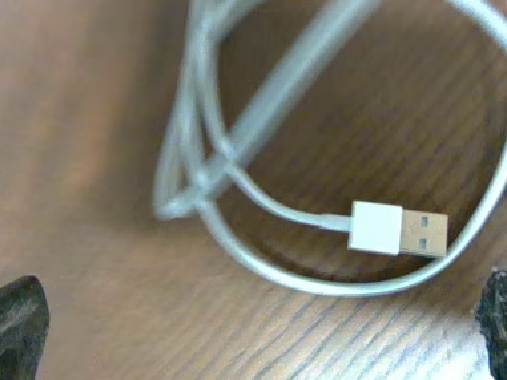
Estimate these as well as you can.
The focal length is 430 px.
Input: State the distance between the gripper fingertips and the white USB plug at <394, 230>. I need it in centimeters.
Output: Approximately 5.6 cm.
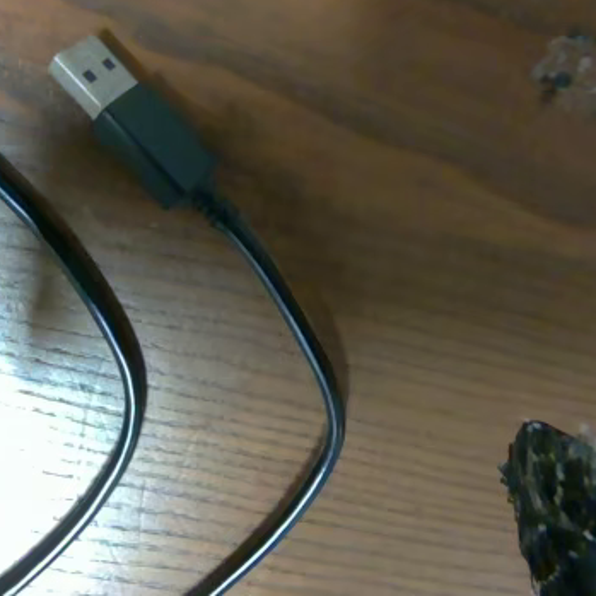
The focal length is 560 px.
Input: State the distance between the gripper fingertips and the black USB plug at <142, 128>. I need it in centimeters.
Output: Approximately 6.7 cm.
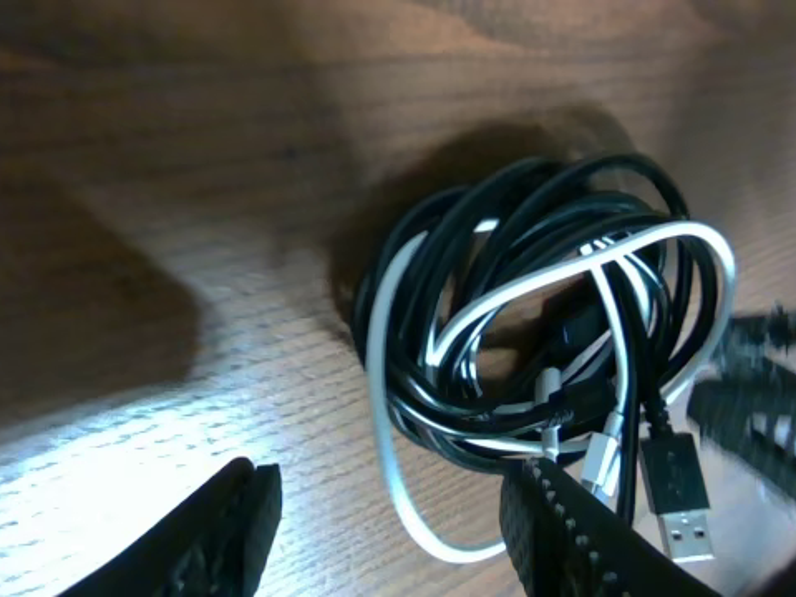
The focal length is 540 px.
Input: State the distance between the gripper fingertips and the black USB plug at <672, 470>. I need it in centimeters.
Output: Approximately 8.1 cm.
